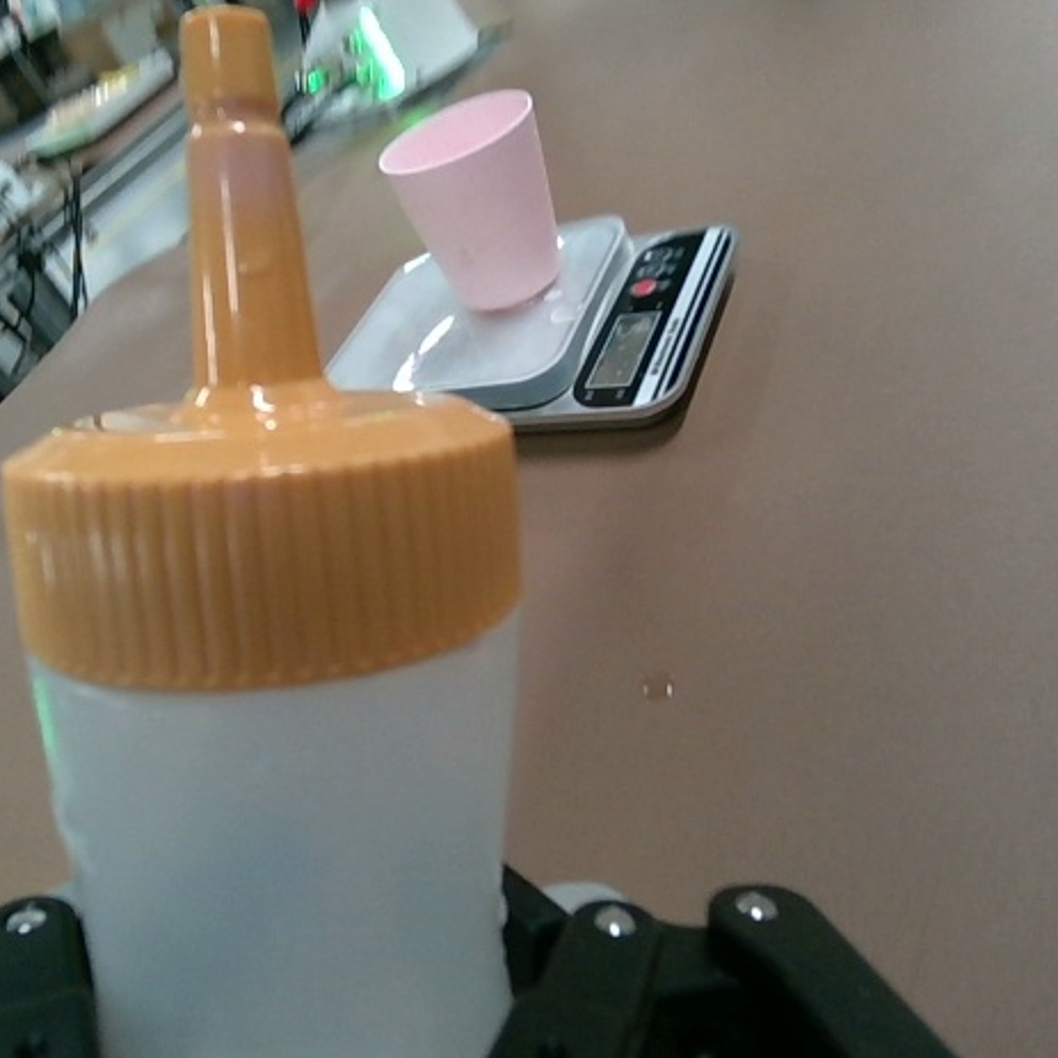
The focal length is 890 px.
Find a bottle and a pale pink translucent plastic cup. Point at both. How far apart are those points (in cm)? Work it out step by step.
Bottle: pixel (266, 565), depth ~ 7.4 cm
Pale pink translucent plastic cup: pixel (469, 179), depth ~ 39.0 cm
Difference in the image plane ~ 15.6 cm
Depth difference = 39.0 - 7.4 = 31.6 cm
Distance = sqrt(difference in the image plane**2 + depth difference**2) = sqrt(15.6**2 + 31.6**2) = 35.2 cm
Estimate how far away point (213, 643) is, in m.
0.075
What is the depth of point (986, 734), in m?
0.240
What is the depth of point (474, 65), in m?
0.949
